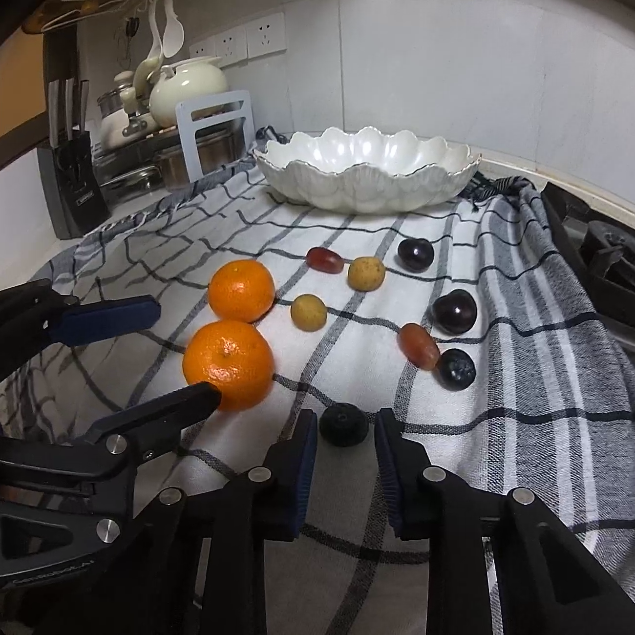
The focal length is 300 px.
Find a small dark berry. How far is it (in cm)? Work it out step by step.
Pixel: (344, 425)
Opposite edges: (344, 402), (344, 447)
Apparent size = 447 - 402 = 45 px
Real size ≈ 2.1 cm
Distance = focal length · real size / apparent size = 300 · 2.1 / 45 = 14.0 cm
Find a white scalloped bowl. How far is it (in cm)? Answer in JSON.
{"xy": [370, 171], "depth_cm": 22.5}
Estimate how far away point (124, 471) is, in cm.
6.5
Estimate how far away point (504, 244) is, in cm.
24.2
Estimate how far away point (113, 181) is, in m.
0.412
